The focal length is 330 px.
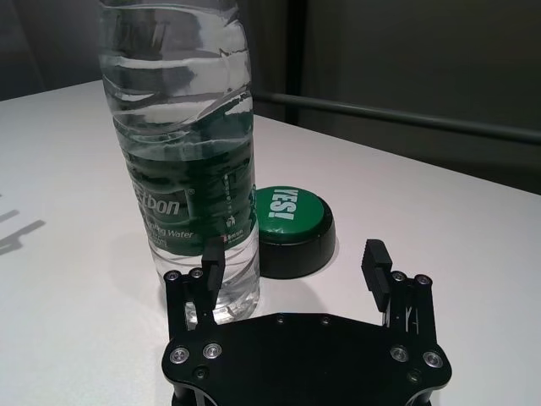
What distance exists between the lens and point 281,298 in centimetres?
22.7

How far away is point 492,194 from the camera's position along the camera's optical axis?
1.126 feet

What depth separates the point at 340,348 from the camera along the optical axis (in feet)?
0.337

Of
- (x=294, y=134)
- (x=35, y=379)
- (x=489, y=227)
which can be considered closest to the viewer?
(x=35, y=379)

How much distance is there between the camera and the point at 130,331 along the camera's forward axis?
0.201m

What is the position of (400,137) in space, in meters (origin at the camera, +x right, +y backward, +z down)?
(0.327, -0.851, -0.177)

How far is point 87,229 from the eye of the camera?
0.931 feet

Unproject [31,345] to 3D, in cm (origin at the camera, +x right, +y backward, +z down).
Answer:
(-14.0, -19.1, 8.1)

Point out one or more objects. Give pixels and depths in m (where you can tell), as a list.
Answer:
- bottle (189, 168)
- green push button (286, 216): 0.249 m

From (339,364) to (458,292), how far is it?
0.581ft

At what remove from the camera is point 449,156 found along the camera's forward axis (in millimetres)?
809

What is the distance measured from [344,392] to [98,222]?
270 millimetres

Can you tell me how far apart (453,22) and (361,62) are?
0.686 ft

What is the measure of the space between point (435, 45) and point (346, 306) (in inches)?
28.30

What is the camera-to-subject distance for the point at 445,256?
0.265 metres

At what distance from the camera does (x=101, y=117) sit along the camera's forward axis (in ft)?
1.699

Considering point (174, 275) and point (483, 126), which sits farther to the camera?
point (483, 126)

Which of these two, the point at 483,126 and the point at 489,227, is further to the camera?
the point at 483,126
